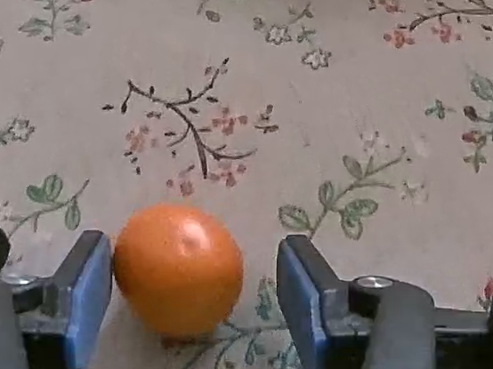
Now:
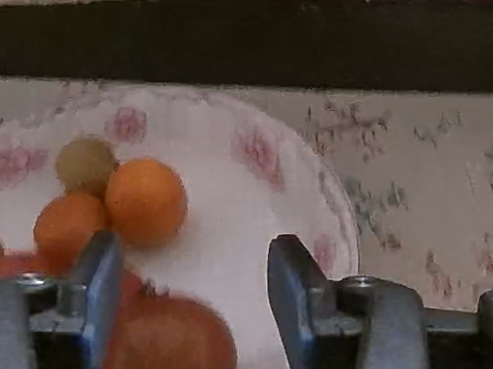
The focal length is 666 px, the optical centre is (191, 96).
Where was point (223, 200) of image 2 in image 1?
out of view
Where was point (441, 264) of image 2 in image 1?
out of view
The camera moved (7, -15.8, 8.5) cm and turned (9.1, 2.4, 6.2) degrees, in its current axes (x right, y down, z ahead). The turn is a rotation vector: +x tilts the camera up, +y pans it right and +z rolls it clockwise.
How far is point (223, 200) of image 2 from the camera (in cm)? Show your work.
Same point in image 1: out of view, so can't triangulate
Depth by eye ≈ 26.7 cm
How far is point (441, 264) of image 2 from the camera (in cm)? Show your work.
Same point in image 1: out of view, so can't triangulate
Depth by eye ≈ 23.7 cm
